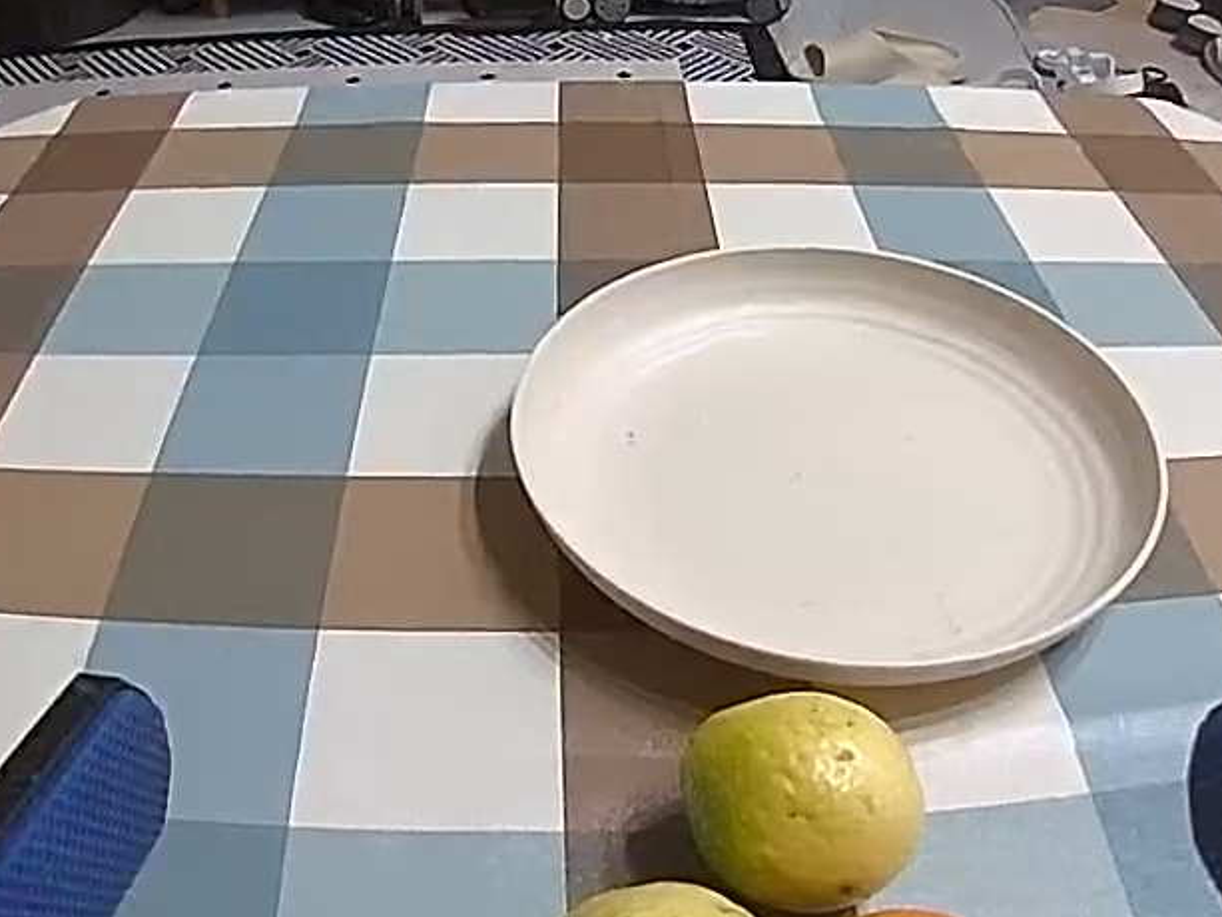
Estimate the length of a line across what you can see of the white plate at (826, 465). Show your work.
Real size ≈ 22.3 cm
Edges: (515, 396), (1157, 531)
Size in the image = sqrt((1157 - 515)^2 + (531 - 396)^2) = 656 px
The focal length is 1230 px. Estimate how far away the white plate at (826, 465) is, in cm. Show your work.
Distance = focal length * real size / size in the image = 1230 * 22.3 / 656 = 41.8 cm
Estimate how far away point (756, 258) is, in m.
0.506
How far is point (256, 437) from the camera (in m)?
0.438
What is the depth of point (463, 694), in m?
0.347
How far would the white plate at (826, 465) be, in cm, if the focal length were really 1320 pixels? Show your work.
Distance = focal length * real size / size in the image = 1320 * 22.3 / 656 = 44.9 cm
